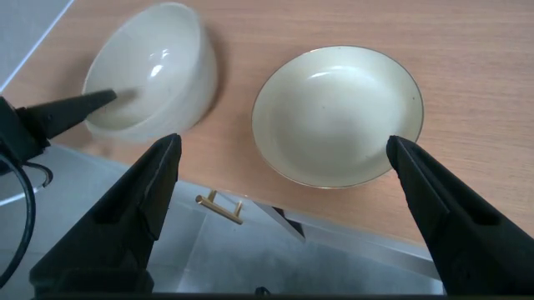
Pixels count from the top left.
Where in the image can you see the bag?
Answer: No bag in view, so I can't say.
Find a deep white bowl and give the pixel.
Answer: [154, 75]
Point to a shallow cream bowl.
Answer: [338, 112]
